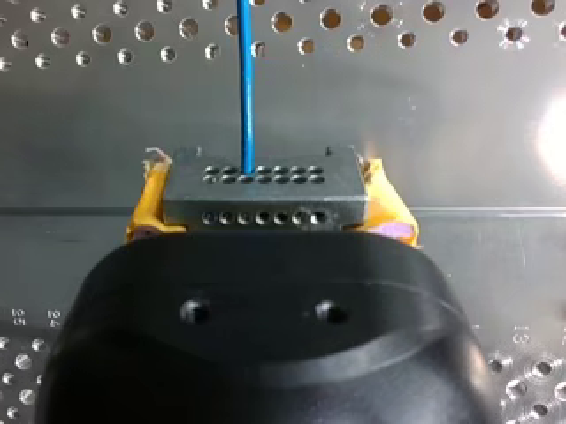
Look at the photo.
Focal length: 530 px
Please report the distance between the lens and the grey connector at (266, 189). (in cm) A rough figure will do. Number only.
11
How far back from the lens is pixel (216, 170) (cm)? A rough figure will do. Number only.
12
how far pixel (485, 338) from the grey connector at (266, 189)
(in cm) A rough figure will do. Number only.
17
So how far away from us is pixel (540, 149) in this picture (cm)? A rough figure will do. Number only.
22
Pixel (485, 338) is how far from the camera (cm)? A rough figure will do. Number only.
24
From where this photo was taken, how far away is pixel (234, 193) (cm)? A rough figure will do. Number only.
11
Give me the range from the camera to pixel (453, 249). (in cm) A rough figure will do. Number only.
23
